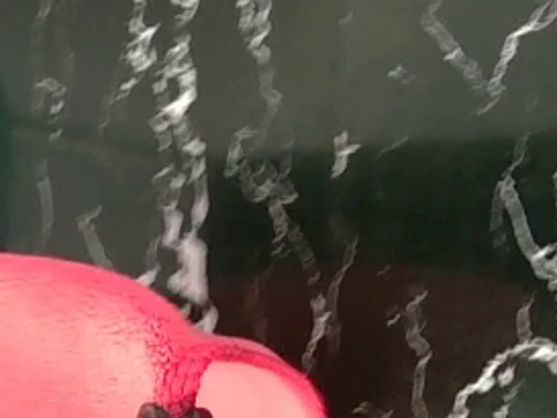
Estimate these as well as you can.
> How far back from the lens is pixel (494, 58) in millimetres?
Depth: 303 millimeters.
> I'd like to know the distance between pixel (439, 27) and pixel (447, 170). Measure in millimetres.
It's about 52 millimeters.
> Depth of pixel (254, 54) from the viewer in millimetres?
The camera is 347 millimeters from pixel (254, 54).
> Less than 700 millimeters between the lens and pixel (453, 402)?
yep
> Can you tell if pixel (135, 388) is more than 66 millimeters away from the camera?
yep
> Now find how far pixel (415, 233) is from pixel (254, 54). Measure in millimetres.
Around 103 millimeters, point to point.
